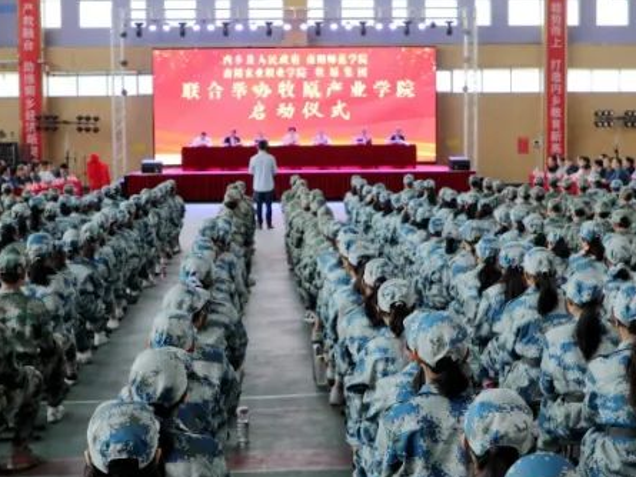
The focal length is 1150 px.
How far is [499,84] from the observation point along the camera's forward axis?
29.9 m

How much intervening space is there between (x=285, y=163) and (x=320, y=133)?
1719mm

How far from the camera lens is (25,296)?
735cm

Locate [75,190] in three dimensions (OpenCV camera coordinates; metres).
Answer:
(-4.82, -0.95, 22.85)

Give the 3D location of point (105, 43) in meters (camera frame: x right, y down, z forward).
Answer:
(-5.40, -4.94, 29.23)

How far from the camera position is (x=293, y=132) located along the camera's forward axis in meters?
27.7

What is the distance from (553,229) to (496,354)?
319 cm

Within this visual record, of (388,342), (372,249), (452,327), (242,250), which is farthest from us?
(242,250)

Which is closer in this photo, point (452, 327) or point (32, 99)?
point (452, 327)

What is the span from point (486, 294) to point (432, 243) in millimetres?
2587

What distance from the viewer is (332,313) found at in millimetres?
7920

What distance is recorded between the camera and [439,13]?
29023mm

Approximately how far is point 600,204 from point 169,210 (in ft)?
23.2

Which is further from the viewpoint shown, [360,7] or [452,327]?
[360,7]

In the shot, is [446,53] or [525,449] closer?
[525,449]

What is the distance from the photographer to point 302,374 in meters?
9.60

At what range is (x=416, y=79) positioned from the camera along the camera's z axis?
28337 millimetres

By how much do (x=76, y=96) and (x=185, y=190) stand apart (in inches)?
228

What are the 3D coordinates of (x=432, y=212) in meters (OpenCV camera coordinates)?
(1.23, -0.28, 12.41)

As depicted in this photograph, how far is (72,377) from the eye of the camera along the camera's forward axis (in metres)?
9.46

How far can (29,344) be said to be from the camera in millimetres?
7219

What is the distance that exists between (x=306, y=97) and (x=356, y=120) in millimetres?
1363

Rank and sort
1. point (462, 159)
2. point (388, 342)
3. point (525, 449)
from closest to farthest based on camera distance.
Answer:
point (525, 449) < point (388, 342) < point (462, 159)
